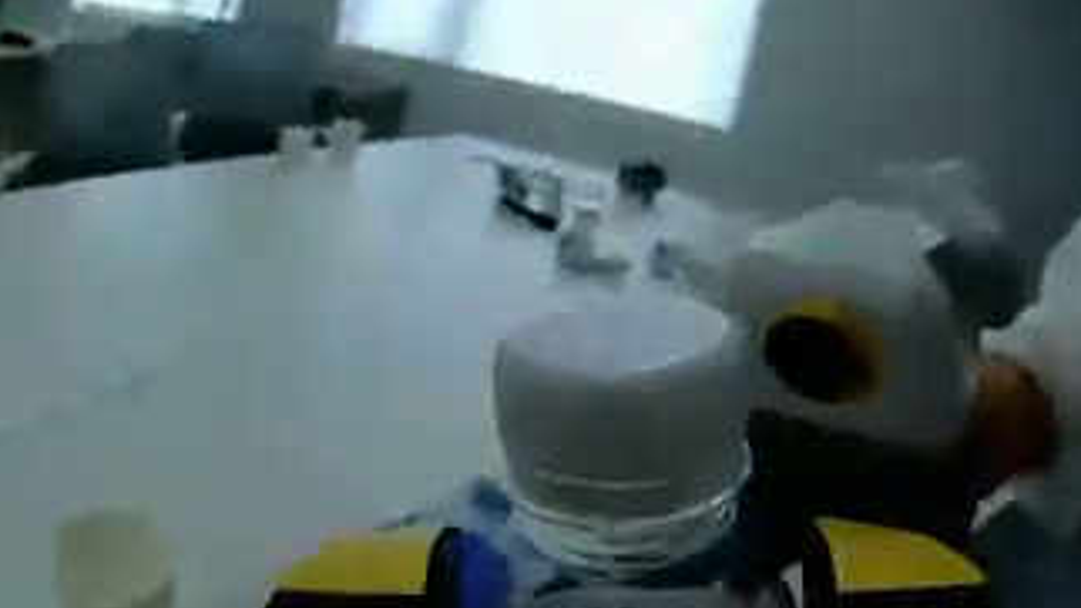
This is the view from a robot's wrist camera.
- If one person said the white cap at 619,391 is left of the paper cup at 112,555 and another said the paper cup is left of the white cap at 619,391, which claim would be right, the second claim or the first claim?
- The second claim
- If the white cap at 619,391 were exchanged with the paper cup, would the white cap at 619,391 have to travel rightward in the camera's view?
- No
